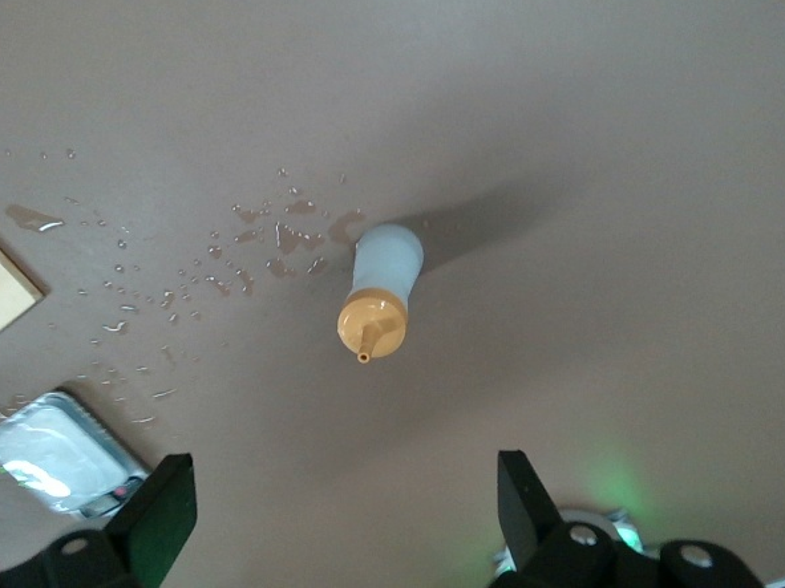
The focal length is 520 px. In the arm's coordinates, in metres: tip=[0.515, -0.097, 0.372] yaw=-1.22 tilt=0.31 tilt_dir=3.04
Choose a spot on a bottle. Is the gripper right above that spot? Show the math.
Bottle: at (388, 252)
Spot straight below the gripper: (420, 185)
Error right in the image ≈ -0.024 m
Error up in the image ≈ -0.049 m
Image right, in the arm's axes = (cos(yaw), sin(yaw)) = (cos(-1.22), sin(-1.22)) = (0.344, -0.939)
Image up, in the arm's axes = (-sin(yaw), cos(yaw)) = (0.939, 0.344)
Move = error right × image right + error up × image up = -0.024 × (0.344, -0.939) + (-0.049) × (0.939, 0.344) = (-0.054, 0.006) m
Goal = tip + move = (0.515, -0.097) + (-0.054, 0.006) = (0.461, -0.091) m
Length of the move = √((-0.054)² + 0.006²) = 0.054 m
Lined up (within 0.02 m)? 0.054 ≥ 0.02, so no
